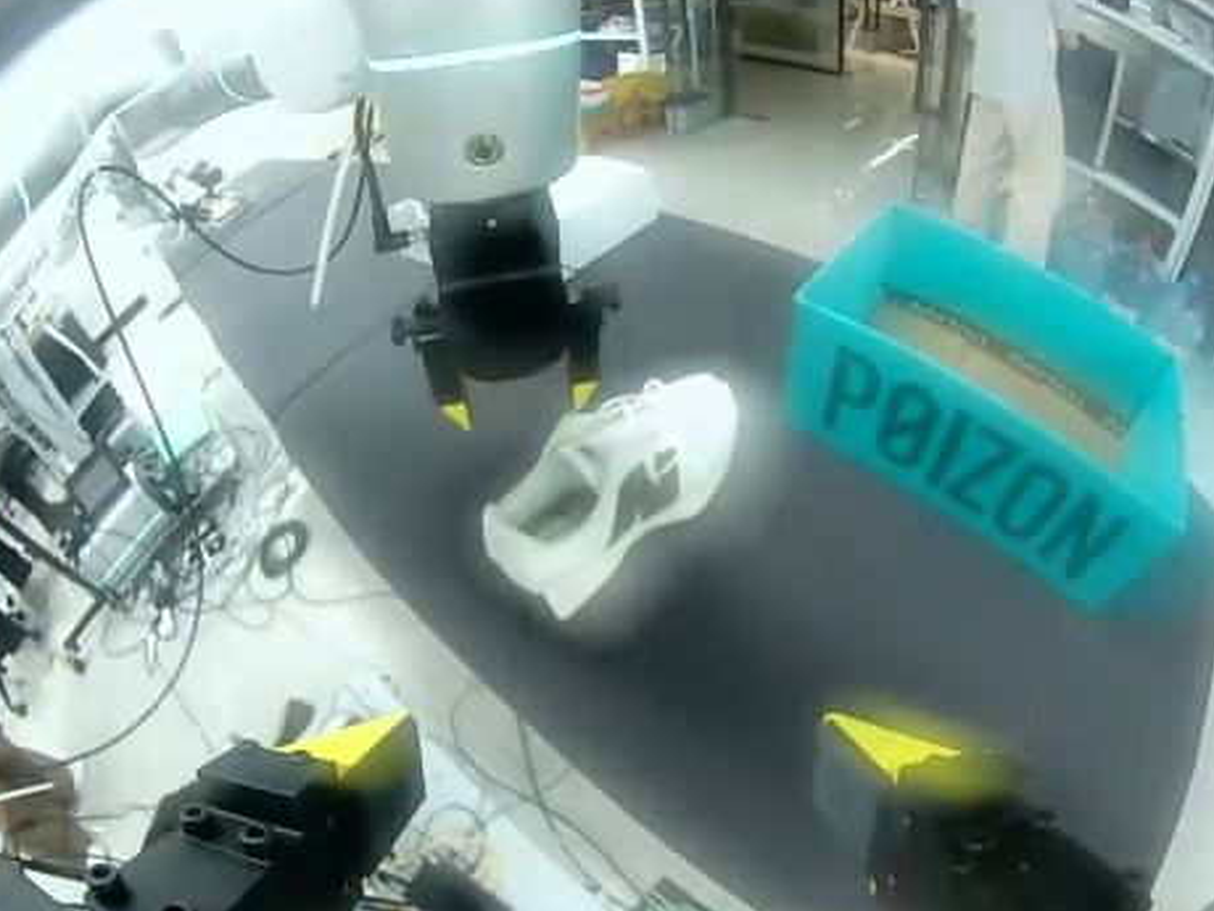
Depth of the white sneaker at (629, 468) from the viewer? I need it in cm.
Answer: Roughly 44.9 centimeters.
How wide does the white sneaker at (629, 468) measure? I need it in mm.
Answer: Roughly 127 millimeters.
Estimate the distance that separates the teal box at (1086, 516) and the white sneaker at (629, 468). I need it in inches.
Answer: Roughly 15.7 inches.
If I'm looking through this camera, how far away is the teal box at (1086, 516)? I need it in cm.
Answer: Roughly 35.1 centimeters.
